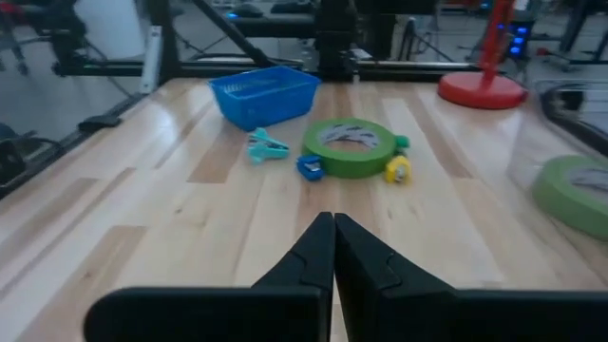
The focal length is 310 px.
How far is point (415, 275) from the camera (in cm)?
6.3
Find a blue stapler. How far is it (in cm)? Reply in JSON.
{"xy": [264, 148], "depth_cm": 38.9}
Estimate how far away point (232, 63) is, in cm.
72.8
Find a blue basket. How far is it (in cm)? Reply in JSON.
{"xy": [264, 96], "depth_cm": 44.2}
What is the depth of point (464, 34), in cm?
401.9
